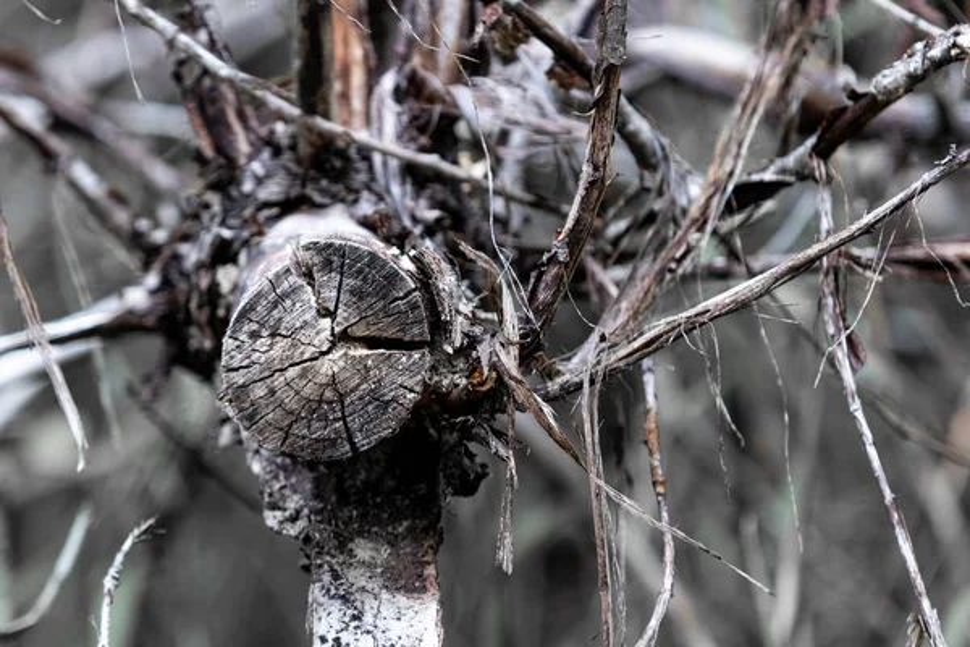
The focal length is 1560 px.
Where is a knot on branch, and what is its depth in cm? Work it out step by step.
Pixel: (327, 350)
Endpoints: (274, 450), (380, 246)
Size in the image = √((380 - 274)² + (450 - 246)²) = 230 px
Real size ≈ 4.3 cm
Depth = focal length × real size / size in the image = 1560 × 4.3 / 230 = 29.2 cm
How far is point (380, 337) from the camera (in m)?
0.291
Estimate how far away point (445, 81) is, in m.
0.396
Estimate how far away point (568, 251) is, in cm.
29.6
